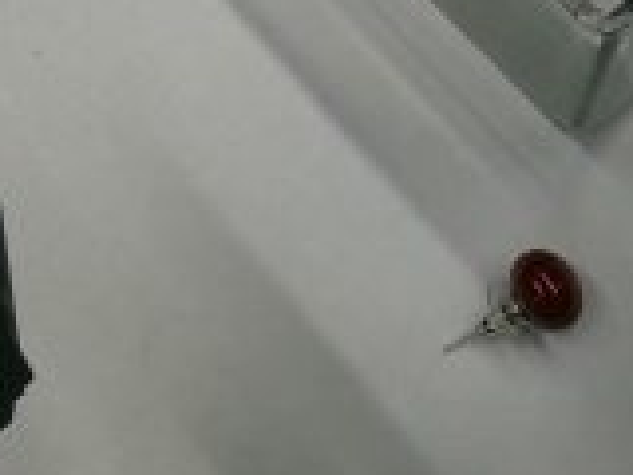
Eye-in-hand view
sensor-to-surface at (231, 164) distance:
13.6 cm
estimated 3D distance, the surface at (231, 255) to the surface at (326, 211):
1.6 cm
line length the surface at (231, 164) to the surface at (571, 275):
5.4 cm
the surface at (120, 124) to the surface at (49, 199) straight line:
1.6 cm
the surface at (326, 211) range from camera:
13.1 cm
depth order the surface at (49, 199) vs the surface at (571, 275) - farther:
the surface at (49, 199)
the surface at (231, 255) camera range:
13.2 cm
